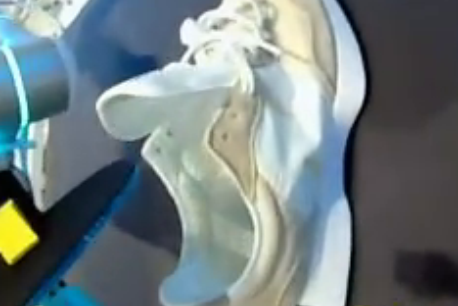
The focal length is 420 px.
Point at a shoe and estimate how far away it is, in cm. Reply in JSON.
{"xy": [237, 118], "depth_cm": 23.2}
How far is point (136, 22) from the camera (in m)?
0.619
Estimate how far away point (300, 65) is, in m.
0.258
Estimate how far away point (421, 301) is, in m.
0.221
